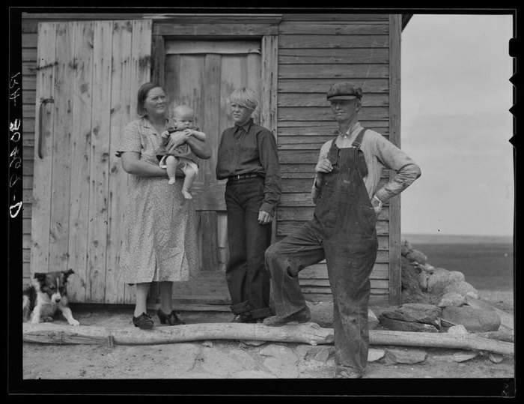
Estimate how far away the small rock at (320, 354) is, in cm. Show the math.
Opposite edges: (306, 352), (332, 355)
Real size ~ 21.8 cm
Size in pixels = sqrt((332 - 306)**2 + (355 - 352)**2) = 26 px
Focal length ~ 560 px
Distance from the camera = focal length * real size / size in pixels = 560 * 21.8 / 26 = 469.5 cm
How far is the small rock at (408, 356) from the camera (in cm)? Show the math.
Opposite edges: (385, 355), (427, 357)
Real size ~ 35.3 cm
Size in pixels = sqrt((427 - 385)**2 + (357 - 355)**2) = 42 px
Distance from the camera = focal length * real size / size in pixels = 560 * 35.3 / 42 = 470.7 cm
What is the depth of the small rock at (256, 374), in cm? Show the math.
Opposite edges: (230, 376), (275, 376)
Real size ~ 36.8 cm
Size in pixels = 275 - 230 = 45 px
Distance from the camera = focal length * real size / size in pixels = 560 * 36.8 / 45 = 458.0 cm
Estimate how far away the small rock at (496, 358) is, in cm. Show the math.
Opposite edges: (487, 357), (503, 359)
Real size ~ 13.8 cm
Size in pixels = sqrt((503 - 487)**2 + (359 - 357)**2) = 16 px
Distance from the camera = focal length * real size / size in pixels = 560 * 13.8 / 16 = 483.0 cm
